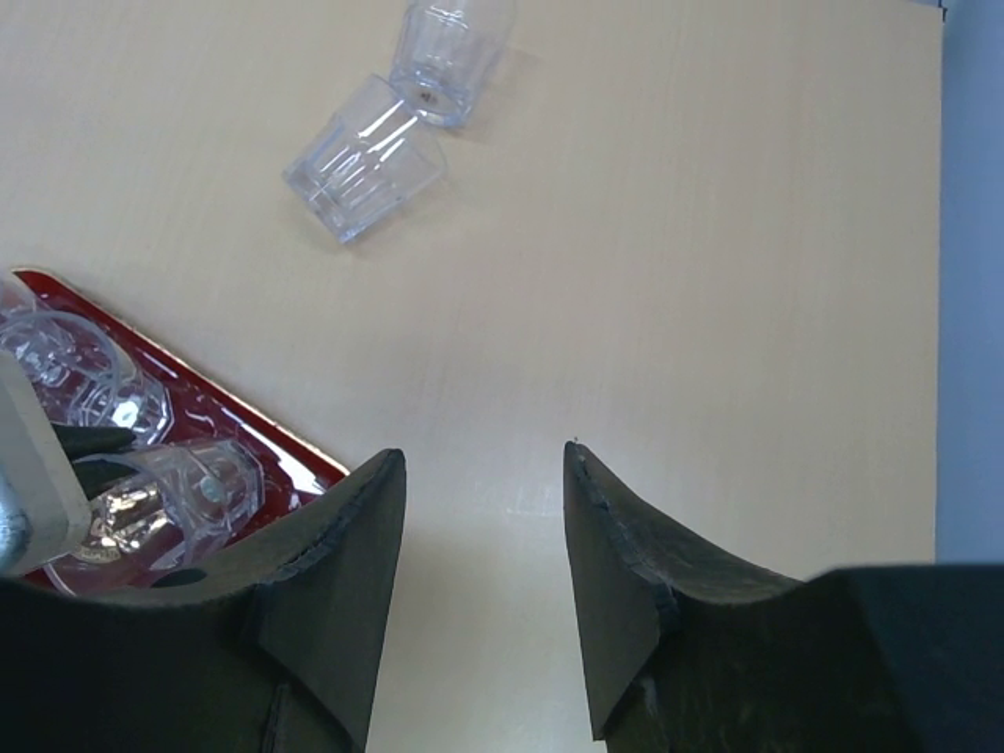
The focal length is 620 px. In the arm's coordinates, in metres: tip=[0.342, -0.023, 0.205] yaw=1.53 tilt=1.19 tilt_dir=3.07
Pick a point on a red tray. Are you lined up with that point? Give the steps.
Red tray: pixel (298, 469)
Going straight down, the gripper lands at: (475, 527)
Offset right in the image ≈ -0.090 m
Offset up in the image ≈ 0.027 m
Image right, in the arm's axes = (cos(yaw), sin(yaw)) = (cos(1.53), sin(1.53)) = (0.041, 0.999)
Image up, in the arm's axes = (-sin(yaw), cos(yaw)) = (-0.999, 0.041)
Move = offset right * image right + offset up * image up = -0.090 * (0.041, 0.999) + 0.027 * (-0.999, 0.041) = (-0.031, -0.089) m
Target = tip + move = (0.342, -0.023) + (-0.031, -0.089) = (0.311, -0.112) m
Distance to move = sqrt((-0.031)^2 + (-0.089)^2) = 0.094 m
Lined up (within 0.02 m)? 0.094 >= 0.02, so no
